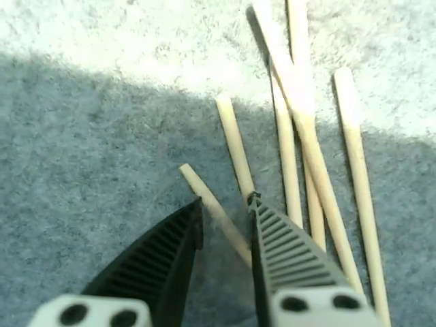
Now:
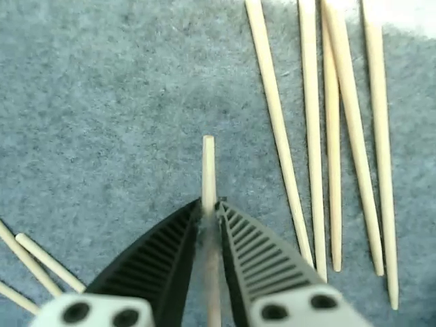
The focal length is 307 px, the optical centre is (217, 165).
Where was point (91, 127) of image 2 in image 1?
[53, 224]
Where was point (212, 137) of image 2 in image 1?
hidden
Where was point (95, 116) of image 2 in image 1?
[57, 213]
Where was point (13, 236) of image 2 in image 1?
out of view
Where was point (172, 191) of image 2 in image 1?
hidden
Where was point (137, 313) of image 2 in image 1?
on the gripper
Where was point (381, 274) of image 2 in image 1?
out of view
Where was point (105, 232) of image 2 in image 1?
out of view
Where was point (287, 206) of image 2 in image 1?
hidden
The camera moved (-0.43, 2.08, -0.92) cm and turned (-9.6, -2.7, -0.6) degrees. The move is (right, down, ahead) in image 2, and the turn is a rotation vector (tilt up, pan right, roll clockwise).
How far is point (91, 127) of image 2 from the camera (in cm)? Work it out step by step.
In image 1: (53, 224)
Lens distortion: small
Without the rotation = (53, 224) rotated by (9.6, 2.7, 0.6) degrees = (73, 170)
Parallax in y = 170 - 127 = 43 px
Pixels from centre = 170 - 165 = 5 px
Depth = (focal length × move down - pixels from centre × move ahead) / parallax = (307 × 2.08 - 5 × (-0.92)) / 43 = (638.56 - (-4.6)) / 43 = 643.16 / 43 = 15.0 cm
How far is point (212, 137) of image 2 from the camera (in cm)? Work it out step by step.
In image 1: hidden, so can't triangulate
Estimated depth ≈ 14.9 cm
